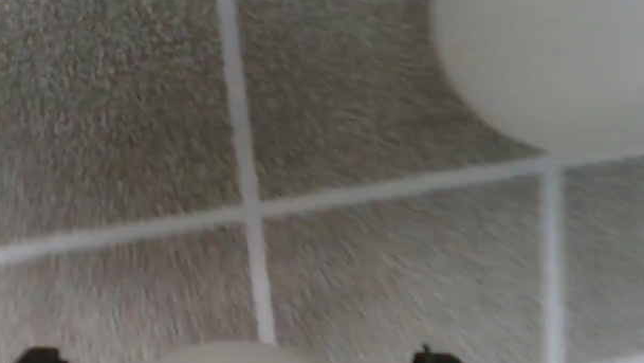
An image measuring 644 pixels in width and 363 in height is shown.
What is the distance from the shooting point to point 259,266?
14.2 centimetres

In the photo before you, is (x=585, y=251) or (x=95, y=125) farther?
(x=585, y=251)

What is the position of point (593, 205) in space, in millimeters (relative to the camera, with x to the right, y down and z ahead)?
(41, 4, 151)

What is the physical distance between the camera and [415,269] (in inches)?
5.79

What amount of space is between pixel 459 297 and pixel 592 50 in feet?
0.136

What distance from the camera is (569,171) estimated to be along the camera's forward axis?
148 millimetres

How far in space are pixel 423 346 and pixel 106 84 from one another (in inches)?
2.50

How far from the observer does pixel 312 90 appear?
138 mm

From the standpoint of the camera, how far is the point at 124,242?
0.136m

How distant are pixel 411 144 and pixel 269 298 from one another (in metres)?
0.032

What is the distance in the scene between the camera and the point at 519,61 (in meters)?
0.140

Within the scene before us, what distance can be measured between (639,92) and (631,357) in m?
0.044

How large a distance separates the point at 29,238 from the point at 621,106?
0.088 m

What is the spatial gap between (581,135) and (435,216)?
0.024 m

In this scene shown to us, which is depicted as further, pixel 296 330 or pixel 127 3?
pixel 296 330

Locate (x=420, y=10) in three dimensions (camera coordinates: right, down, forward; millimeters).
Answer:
(14, -25, 140)

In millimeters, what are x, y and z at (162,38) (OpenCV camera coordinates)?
(-22, -20, 130)

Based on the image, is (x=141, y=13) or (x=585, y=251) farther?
(x=585, y=251)

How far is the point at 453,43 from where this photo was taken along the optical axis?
5.40 inches

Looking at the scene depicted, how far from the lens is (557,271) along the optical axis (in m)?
0.152

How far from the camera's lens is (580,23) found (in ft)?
0.460
